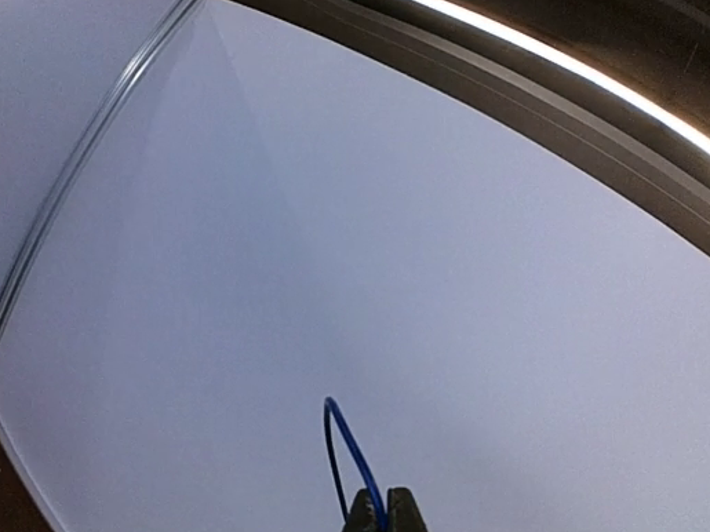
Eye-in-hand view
**How far from the camera would you say the point at column 546, row 478 is? A rough figure will do.**
45 centimetres

**Give the depth of the point at column 15, row 430 relative to the camera. A rough figure will do.**
72 centimetres

**What's the camera depth reading for the point at column 640, row 250? A rough figure will do.**
45 centimetres

